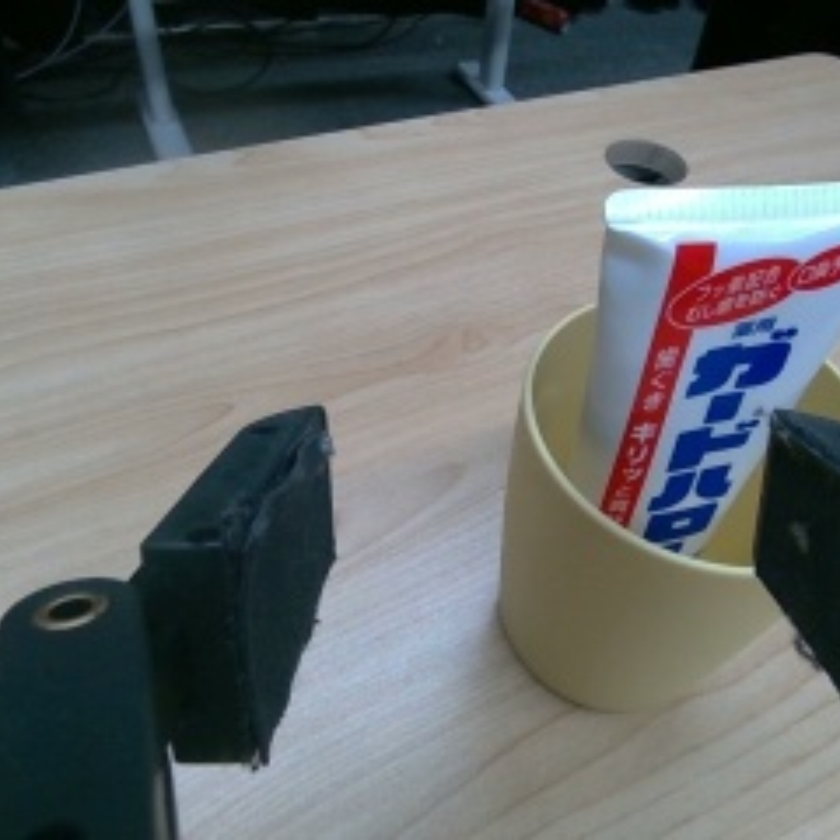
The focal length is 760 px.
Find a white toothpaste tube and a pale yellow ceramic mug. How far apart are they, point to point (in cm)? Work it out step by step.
White toothpaste tube: at (743, 267), depth ~ 13.4 cm
Pale yellow ceramic mug: at (628, 617), depth ~ 17.5 cm
Offset in the image plane ~ 7.3 cm
Depth offset = 17.5 - 13.4 = 4.1 cm
Straight-line distance = sqrt(offset in the image plane**2 + depth offset**2) = sqrt(7.3**2 + 4.1**2) = 8.4 cm
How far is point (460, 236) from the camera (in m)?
0.379
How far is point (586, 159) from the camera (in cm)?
44.1
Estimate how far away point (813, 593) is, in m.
0.088
